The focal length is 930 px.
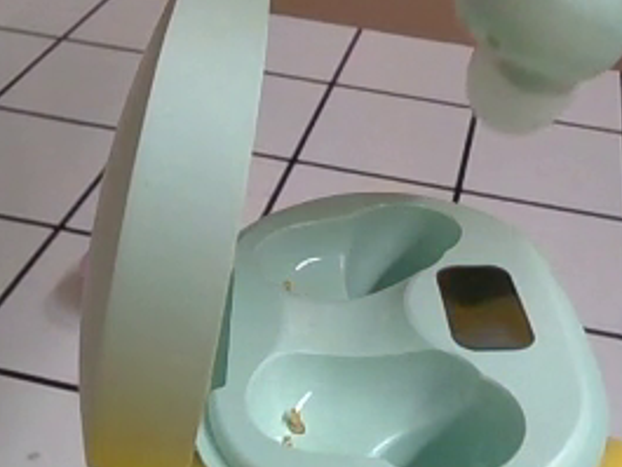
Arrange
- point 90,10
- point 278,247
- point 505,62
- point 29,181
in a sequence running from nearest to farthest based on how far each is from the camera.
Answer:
point 505,62
point 278,247
point 29,181
point 90,10

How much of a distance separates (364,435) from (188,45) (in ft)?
0.139

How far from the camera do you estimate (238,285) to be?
0.102 metres

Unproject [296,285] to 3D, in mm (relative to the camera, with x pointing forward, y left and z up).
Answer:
(109, 2, -6)

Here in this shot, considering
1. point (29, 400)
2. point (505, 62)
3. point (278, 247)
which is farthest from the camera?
point (29, 400)

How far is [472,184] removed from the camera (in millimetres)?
546

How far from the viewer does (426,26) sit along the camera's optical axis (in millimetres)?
756

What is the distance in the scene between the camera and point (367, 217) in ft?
0.374

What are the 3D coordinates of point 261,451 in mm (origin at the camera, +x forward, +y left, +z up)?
(82, 4, -19)

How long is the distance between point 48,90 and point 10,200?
0.402 feet

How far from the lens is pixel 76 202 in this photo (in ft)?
1.698

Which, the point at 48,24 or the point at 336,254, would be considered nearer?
the point at 336,254

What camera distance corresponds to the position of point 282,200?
0.527 metres

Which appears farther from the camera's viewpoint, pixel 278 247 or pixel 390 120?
pixel 390 120

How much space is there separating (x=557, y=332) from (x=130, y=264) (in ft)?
0.160

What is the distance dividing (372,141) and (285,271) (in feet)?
1.563

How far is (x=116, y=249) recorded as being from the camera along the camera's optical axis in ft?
0.215

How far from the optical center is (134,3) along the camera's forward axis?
0.725m

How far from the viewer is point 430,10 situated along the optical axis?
0.748m

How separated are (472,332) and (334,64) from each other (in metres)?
0.578

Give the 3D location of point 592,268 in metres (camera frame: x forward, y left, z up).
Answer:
(0.488, -0.150, -0.019)

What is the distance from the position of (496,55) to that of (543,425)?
0.034 metres
